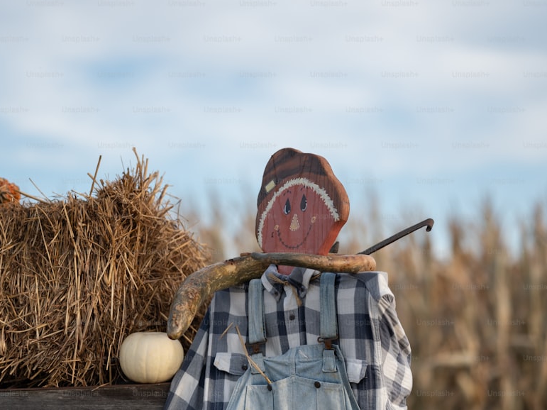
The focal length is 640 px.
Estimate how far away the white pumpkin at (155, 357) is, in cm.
219.3
